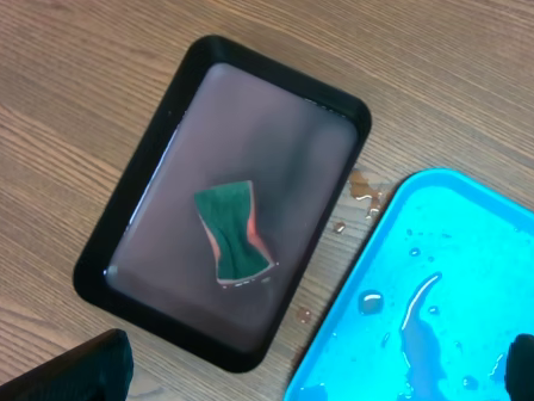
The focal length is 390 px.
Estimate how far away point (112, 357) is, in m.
0.087
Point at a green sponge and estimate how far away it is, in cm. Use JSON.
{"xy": [227, 201], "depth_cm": 35.7}
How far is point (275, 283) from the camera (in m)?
0.380
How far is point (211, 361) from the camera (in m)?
0.367
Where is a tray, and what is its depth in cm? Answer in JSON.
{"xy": [473, 275], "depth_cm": 38.3}
